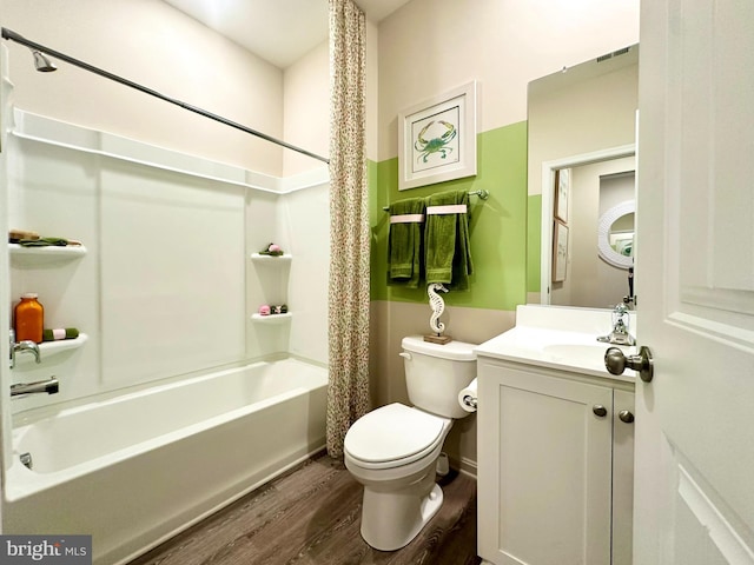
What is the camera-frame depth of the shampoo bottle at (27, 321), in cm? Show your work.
Edges: (29, 293), (28, 341)
True size across the line of sight: about 21.7 cm
Size in the image = sqrt((29 - 28)^2 + (341 - 293)^2) = 48 px
Focal length: about 300 px
Distance = focal length * true size / size in the image = 300 * 21.7 / 48 = 135.6 cm
